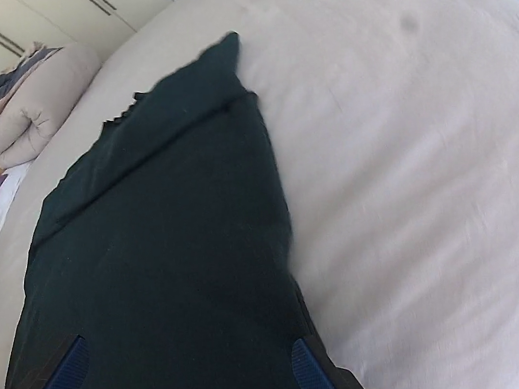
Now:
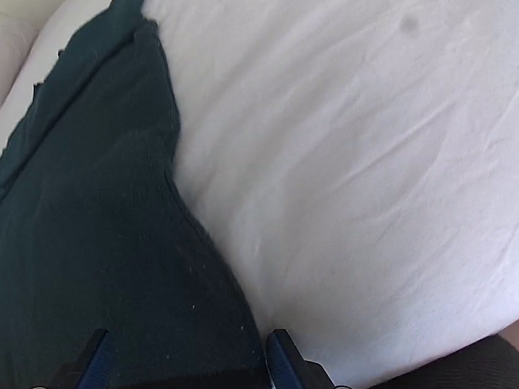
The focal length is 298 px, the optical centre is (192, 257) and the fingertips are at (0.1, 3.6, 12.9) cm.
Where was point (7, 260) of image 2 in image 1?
[55, 300]
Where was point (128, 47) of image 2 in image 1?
[223, 115]
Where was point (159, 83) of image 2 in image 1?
[266, 171]
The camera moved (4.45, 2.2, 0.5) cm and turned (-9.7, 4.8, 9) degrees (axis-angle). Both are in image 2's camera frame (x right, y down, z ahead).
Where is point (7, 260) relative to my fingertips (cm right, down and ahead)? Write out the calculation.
Same point in image 1: (55, 300)
Lens distortion: too large to triangulate
Depth by eye ≈ 28.0 cm
Right of the camera ≈ -20.3 cm
Down from the camera ≈ 0.3 cm
From the fingertips = (right, down, depth) − fingertips = (-20.3, 0.3, 28.0) − (0.1, 3.6, 12.9) = (-20.4, -3.3, 15.1) cm
Between the fingers? no
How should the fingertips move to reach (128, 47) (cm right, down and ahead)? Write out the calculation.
Same point in image 1: (223, 115)
Lens distortion: too large to triangulate
Depth by eye ≈ 21.6 cm
Right of the camera ≈ -5.8 cm
Down from the camera ≈ -19.0 cm
From the fingertips = (right, down, depth) − fingertips = (-5.8, -19.0, 21.6) − (0.1, 3.6, 12.9) = (-5.9, -22.6, 8.7) cm
Between the fingers? no
